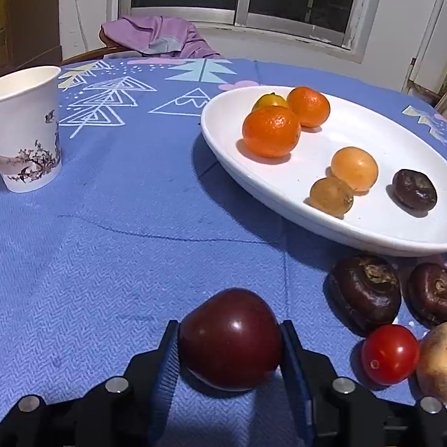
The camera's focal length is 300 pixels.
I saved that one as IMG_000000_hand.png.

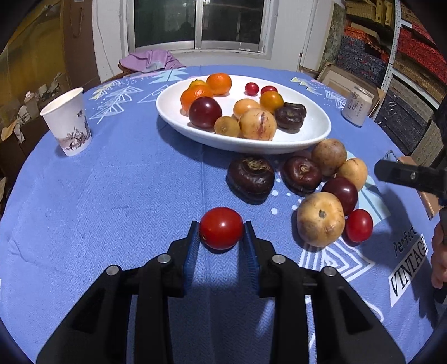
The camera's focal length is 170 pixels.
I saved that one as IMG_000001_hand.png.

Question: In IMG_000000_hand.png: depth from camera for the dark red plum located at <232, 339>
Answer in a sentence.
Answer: The z-distance from the camera to the dark red plum located at <232, 339> is 9.8 cm.

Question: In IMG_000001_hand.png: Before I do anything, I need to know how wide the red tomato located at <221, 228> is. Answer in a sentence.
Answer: In reality, the red tomato located at <221, 228> is 3.0 cm wide.

